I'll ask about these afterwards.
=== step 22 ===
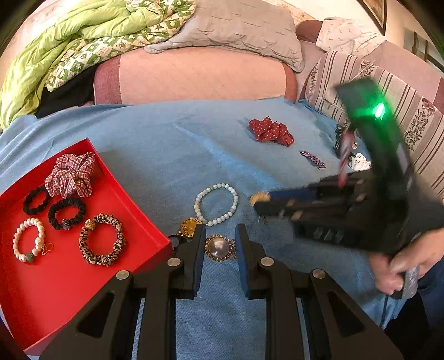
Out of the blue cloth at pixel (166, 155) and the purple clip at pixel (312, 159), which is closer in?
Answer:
the blue cloth
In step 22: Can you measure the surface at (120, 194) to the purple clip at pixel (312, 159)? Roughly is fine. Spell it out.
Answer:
thirty-five centimetres
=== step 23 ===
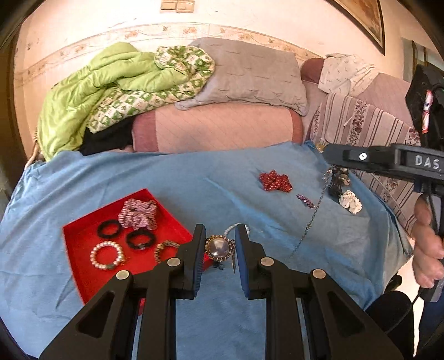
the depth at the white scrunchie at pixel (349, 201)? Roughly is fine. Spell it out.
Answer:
forty-one centimetres
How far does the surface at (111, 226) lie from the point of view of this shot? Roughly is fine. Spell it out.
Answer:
thirty-one centimetres
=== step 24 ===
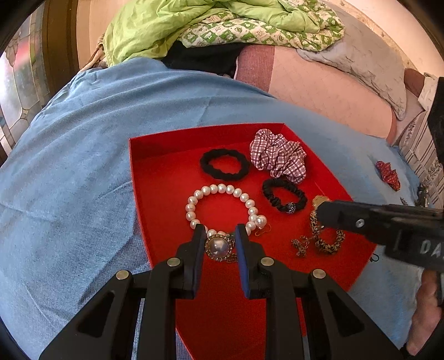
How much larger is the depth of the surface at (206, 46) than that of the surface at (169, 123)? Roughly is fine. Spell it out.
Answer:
fourteen centimetres
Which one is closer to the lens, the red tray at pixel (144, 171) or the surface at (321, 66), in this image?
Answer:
the red tray at pixel (144, 171)
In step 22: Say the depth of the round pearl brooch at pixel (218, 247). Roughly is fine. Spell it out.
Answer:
twelve centimetres
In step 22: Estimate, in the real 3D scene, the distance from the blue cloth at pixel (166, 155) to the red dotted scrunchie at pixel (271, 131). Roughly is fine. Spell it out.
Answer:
twenty centimetres
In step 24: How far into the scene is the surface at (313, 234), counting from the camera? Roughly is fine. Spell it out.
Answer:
sixteen centimetres
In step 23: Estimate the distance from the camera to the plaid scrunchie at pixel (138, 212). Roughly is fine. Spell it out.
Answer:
thirty-two centimetres
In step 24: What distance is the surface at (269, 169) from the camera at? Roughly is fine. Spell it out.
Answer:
twenty-one centimetres
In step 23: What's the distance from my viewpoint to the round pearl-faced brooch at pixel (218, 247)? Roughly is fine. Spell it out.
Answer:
eleven centimetres
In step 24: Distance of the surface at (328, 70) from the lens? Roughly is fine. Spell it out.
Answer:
thirty-nine centimetres
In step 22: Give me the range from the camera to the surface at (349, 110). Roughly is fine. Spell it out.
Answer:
seven centimetres
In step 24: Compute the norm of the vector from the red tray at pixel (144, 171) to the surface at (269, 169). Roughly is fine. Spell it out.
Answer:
fifteen centimetres
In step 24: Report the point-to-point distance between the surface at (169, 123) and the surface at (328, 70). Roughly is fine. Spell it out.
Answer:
fifty-six centimetres
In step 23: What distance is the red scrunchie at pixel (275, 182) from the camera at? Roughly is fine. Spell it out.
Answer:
forty-seven centimetres
